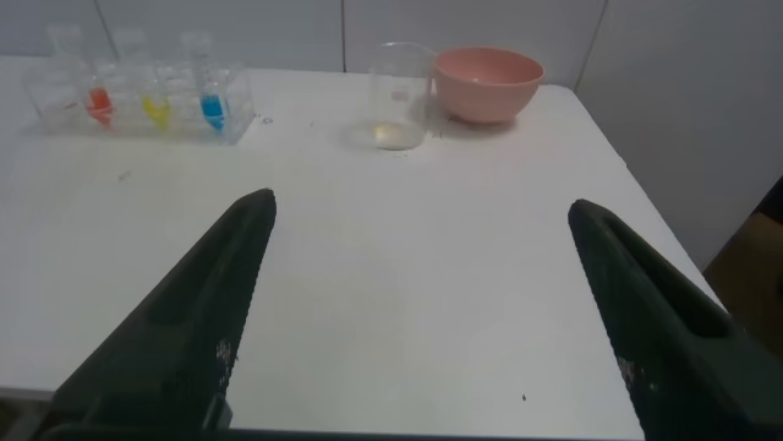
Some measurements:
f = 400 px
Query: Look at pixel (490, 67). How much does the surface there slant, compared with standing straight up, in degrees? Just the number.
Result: 20
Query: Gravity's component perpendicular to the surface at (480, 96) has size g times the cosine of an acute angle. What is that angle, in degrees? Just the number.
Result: 73
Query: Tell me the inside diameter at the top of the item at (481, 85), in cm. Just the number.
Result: 14.0
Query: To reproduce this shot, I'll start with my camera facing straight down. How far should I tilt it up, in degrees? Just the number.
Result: 49
